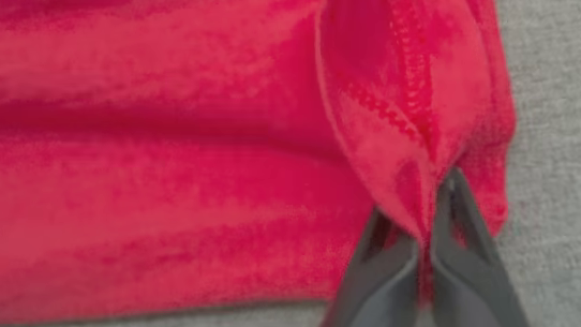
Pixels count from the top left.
Give an estimate of the distance between pixel (98, 259) and pixel (235, 113). Give it in mm. Reply in plain English.
Answer: About 40 mm, straight-line.
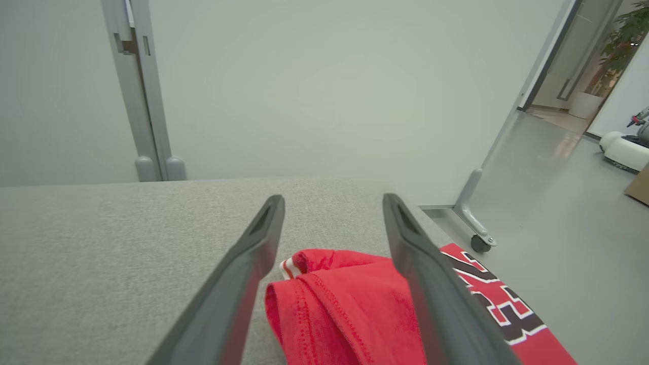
Give an estimate of the distance between pixel (583, 272) and pixel (85, 29). Give it in mm. Reply in plain English.
Answer: About 1590 mm, straight-line.
